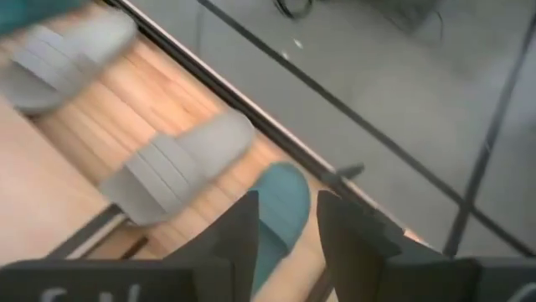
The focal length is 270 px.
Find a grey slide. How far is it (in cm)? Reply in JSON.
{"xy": [166, 173], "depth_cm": 37.5}
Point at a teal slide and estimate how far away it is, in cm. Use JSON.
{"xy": [281, 187], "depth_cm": 41.3}
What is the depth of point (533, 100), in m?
2.279
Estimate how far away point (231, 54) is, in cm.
172.1
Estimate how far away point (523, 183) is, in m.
1.818
